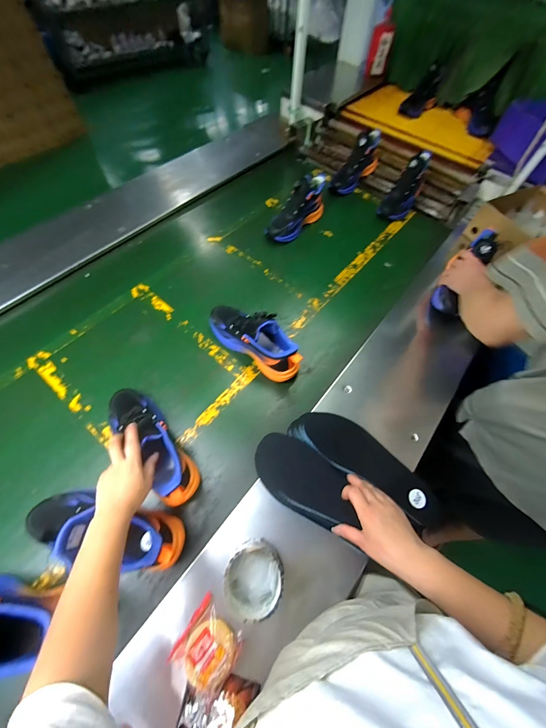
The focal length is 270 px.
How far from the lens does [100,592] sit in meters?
0.289

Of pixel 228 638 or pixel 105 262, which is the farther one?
pixel 105 262

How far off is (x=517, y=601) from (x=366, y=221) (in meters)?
1.158

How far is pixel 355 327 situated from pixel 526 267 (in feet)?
1.463

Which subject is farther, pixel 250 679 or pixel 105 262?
pixel 105 262

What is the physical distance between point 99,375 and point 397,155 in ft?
4.901

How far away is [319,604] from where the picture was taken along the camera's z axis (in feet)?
1.554

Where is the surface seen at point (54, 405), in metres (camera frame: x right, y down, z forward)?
(-0.494, 0.093, 0.613)

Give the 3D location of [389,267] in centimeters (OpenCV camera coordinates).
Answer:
(39.4, -32.6, 91.7)

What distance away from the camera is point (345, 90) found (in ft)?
5.543

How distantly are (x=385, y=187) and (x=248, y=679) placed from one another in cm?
165.1

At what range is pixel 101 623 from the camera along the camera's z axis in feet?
0.890

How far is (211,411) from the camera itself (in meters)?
0.630

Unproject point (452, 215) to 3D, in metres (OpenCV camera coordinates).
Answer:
(0.786, -0.652, 1.190)

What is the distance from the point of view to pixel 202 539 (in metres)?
0.504

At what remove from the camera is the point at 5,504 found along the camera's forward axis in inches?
20.64

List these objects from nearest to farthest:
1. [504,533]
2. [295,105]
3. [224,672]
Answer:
[224,672] < [504,533] < [295,105]

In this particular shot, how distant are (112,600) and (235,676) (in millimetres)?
280

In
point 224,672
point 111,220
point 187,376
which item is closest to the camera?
point 224,672

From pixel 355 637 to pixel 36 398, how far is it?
29.15 inches

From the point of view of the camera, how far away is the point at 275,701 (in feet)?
0.704

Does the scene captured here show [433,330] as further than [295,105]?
No

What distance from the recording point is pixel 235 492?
0.548 meters
